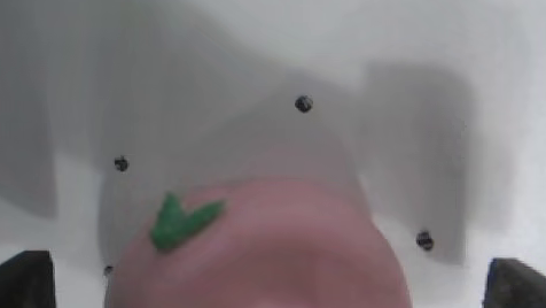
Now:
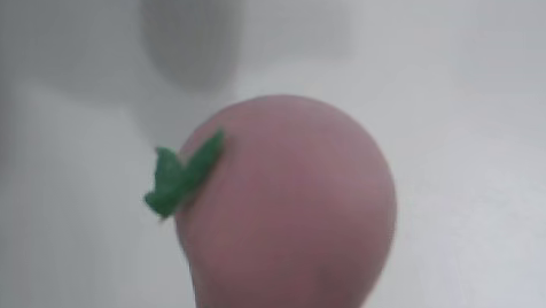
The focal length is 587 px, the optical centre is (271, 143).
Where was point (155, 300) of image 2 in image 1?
out of view
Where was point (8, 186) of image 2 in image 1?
out of view
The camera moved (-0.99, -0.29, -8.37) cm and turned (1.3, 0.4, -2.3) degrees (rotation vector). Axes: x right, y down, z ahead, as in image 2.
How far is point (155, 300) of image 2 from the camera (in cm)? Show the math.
In image 1: out of view, so can't triangulate
Estimated depth ~ 23.9 cm
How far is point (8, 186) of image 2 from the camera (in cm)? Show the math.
In image 1: out of view, so can't triangulate
Estimated depth ~ 23.4 cm
